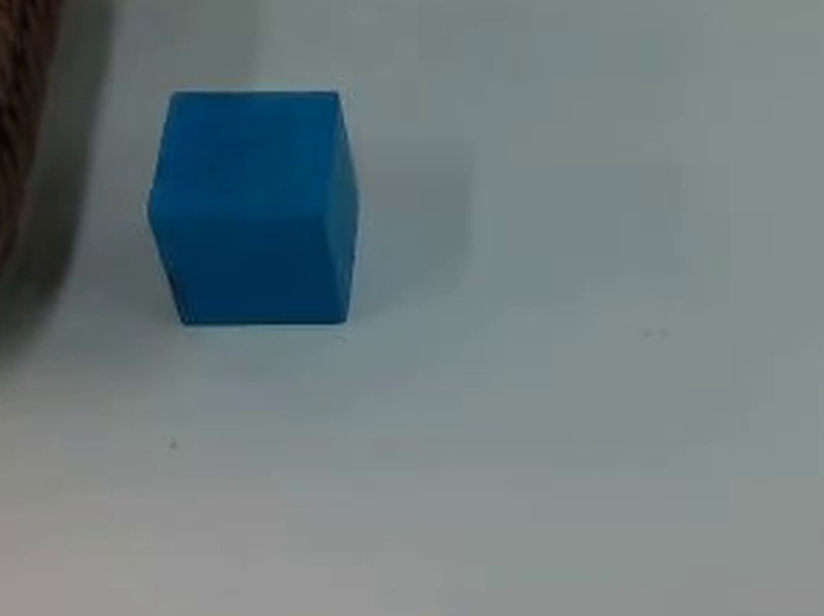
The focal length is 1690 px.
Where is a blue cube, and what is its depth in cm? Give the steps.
Location: (253, 187)
Opposite edges: (252, 92), (252, 323)
Apparent span = 323 - 92 = 231 px
Physical span ≈ 6.7 cm
Depth = focal length × physical span / apparent span = 1690 × 6.7 / 231 = 49.0 cm
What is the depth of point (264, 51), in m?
0.578
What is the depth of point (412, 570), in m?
0.446
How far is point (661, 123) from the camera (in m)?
0.553
